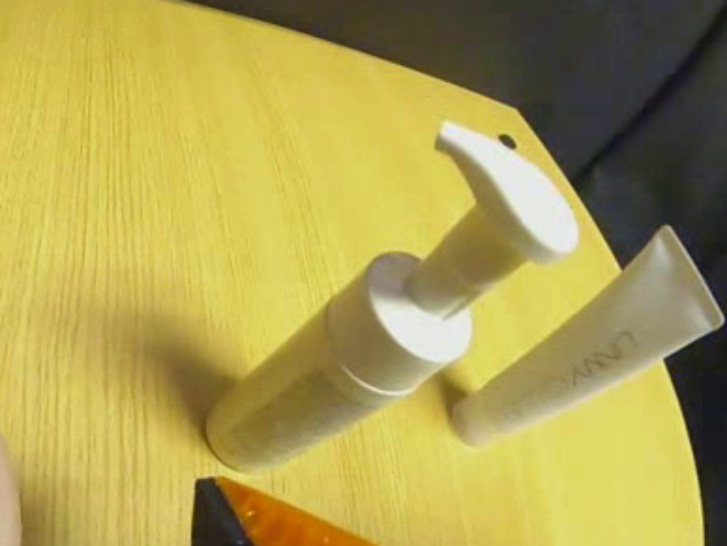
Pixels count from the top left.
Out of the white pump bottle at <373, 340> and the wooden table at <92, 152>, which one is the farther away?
The wooden table is further.

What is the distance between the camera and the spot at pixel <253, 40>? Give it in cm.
Somewhere near 51.2 cm.

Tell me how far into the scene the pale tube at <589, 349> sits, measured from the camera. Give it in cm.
Approximately 30.8 cm.

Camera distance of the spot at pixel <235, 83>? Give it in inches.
Estimated at 17.8 in.

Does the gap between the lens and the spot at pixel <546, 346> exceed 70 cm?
Nope.

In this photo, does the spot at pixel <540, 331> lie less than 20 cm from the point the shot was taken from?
Nope.

